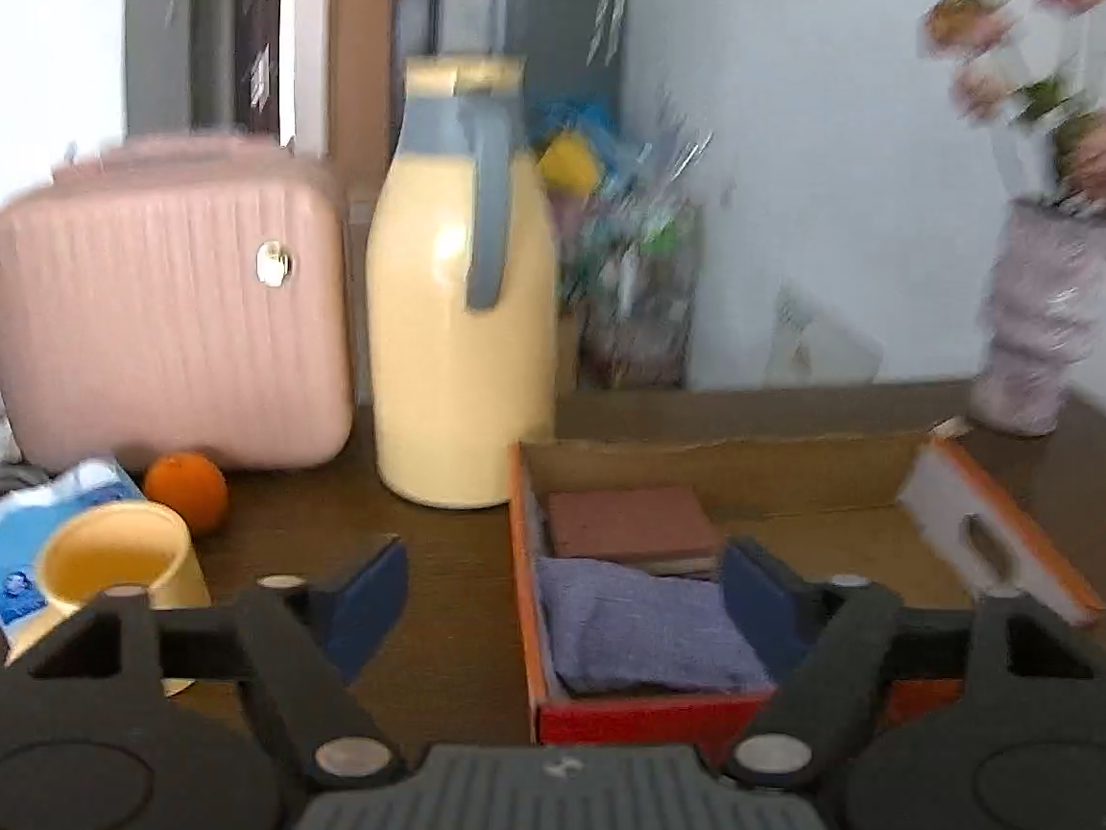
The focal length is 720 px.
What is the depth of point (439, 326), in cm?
46.9
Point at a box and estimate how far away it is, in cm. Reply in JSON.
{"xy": [995, 539], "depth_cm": 42.4}
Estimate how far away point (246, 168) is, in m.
0.467
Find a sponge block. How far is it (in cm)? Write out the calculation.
Position in the image: (630, 524)
Opposite edges: (548, 528), (712, 522)
Apparent span = sqrt((712 - 548)^2 + (528 - 522)^2) = 164 px
Real span ≈ 11.1 cm
Distance from the camera = focal length * real span / apparent span = 720 * 11.1 / 164 = 48.7 cm
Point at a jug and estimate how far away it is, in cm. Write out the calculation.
Position in the image: (460, 305)
Opposite edges: (368, 282), (557, 282)
Apparent span = 557 - 368 = 189 px
Real span ≈ 13.2 cm
Distance from the camera = focal length * real span / apparent span = 720 * 13.2 / 189 = 50.3 cm
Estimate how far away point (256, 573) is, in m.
0.439
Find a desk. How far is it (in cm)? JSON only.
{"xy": [428, 594], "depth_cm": 43.9}
